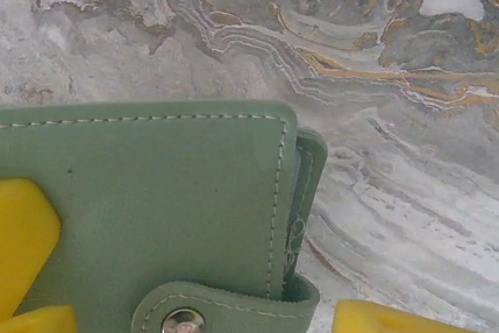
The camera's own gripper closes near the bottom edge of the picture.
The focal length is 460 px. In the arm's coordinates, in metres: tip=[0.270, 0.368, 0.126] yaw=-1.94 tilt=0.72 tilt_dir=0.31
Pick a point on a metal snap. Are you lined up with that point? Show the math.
Metal snap: pixel (184, 325)
Where the gripper would land, going straight down: (226, 314)
Gap right in the image ≈ -0.009 m
Gap up in the image ≈ -0.002 m
Image right, in the arm's axes = (cos(yaw), sin(yaw)) = (cos(-1.94), sin(-1.94)) = (-0.361, -0.933)
Image up, in the arm's axes = (-sin(yaw), cos(yaw)) = (0.933, -0.361)
Move = gap right × image right + gap up × image up = -0.009 × (-0.361, -0.933) + (-0.002) × (0.933, -0.361) = (0.001, 0.009) m
Target = tip + move = (0.270, 0.368) + (0.001, 0.009) = (0.271, 0.377) m
Length of the move = √(0.001² + 0.009²) = 0.009 m
Lined up (within 0.02 m)? 0.009 < 0.02, so yes
